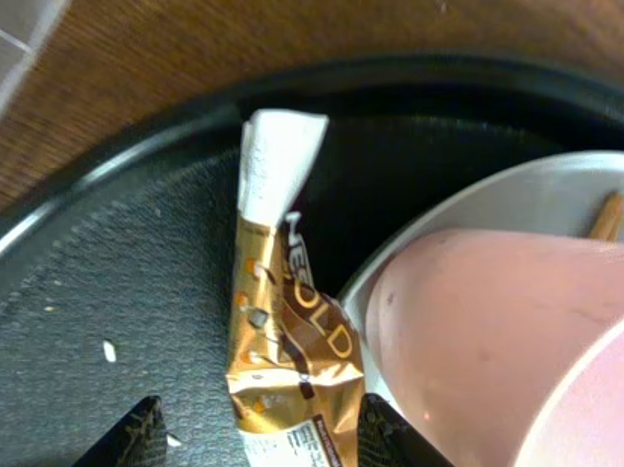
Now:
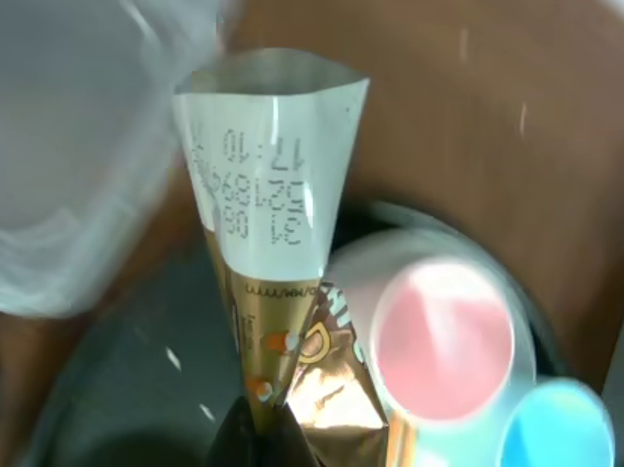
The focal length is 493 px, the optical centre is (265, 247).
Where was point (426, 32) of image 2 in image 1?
out of view
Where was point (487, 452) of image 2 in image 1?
out of view
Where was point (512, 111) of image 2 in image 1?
out of view
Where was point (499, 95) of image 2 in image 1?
out of view
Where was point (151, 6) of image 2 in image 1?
out of view
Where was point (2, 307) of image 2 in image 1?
out of view
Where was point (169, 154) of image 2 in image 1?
out of view
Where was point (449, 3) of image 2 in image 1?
out of view
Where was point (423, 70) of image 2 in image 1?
out of view
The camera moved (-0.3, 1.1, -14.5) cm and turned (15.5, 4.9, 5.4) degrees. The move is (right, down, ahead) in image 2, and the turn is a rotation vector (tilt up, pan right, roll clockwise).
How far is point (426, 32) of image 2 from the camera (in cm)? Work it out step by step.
Same point in image 1: out of view, so can't triangulate
Depth ≈ 34.3 cm
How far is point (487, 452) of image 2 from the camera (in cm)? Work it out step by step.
Same point in image 1: out of view, so can't triangulate
Depth ≈ 24.4 cm
